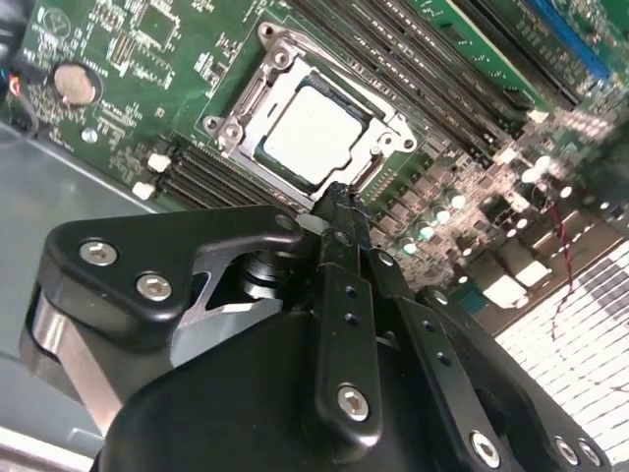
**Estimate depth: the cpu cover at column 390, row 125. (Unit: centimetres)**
21.1cm

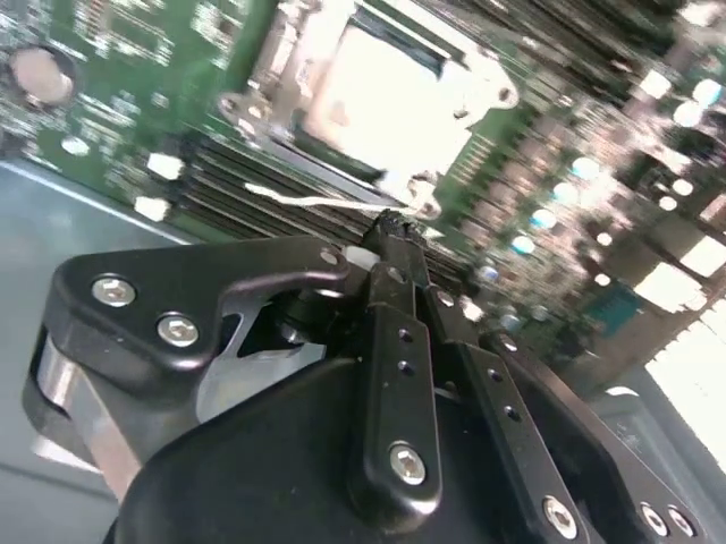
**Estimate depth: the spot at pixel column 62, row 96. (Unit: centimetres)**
17.3cm

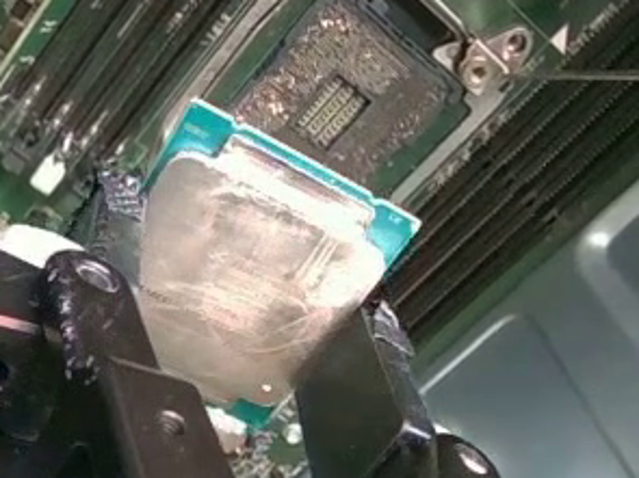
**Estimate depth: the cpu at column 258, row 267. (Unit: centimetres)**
14.5cm

